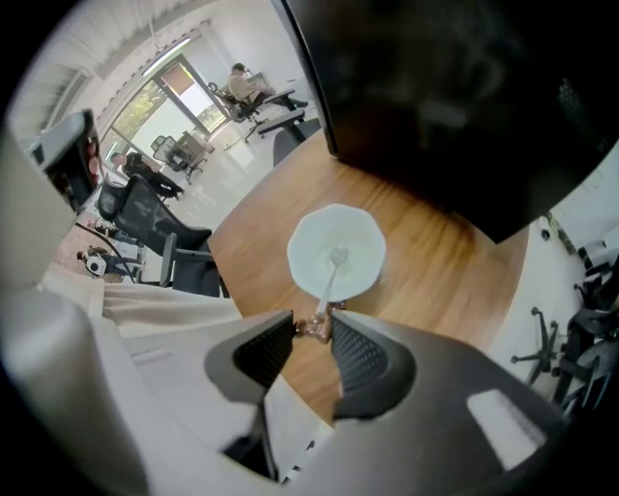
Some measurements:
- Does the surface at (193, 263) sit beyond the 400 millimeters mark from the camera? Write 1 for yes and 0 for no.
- 1
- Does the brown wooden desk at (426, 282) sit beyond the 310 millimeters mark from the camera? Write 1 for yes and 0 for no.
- 0
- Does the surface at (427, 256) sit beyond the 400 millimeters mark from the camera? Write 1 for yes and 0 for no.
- 0
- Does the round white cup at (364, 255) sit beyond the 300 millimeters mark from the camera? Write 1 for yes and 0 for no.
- 0
